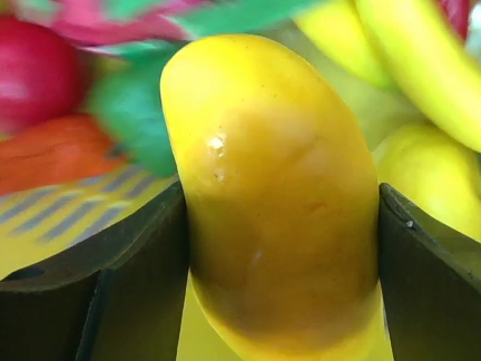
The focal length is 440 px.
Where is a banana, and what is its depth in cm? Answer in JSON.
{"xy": [447, 90], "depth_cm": 19.4}
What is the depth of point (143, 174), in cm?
25.7
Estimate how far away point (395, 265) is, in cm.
11.6
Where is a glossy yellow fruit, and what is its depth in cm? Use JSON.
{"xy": [274, 152], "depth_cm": 11.1}
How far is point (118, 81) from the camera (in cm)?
22.5
